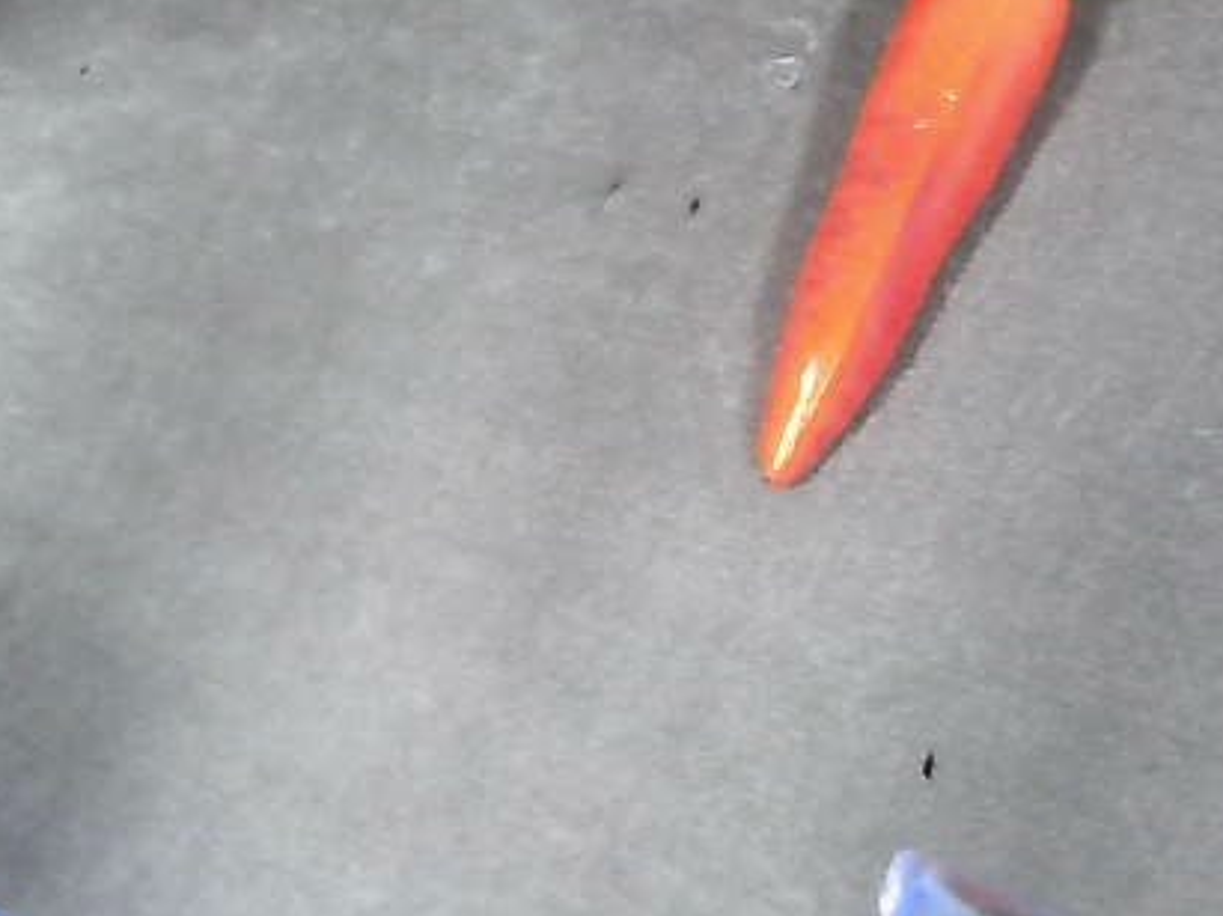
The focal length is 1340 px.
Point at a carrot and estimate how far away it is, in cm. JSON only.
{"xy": [912, 194], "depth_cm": 32.2}
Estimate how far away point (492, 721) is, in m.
0.344
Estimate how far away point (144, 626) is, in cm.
37.9
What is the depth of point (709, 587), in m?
0.338
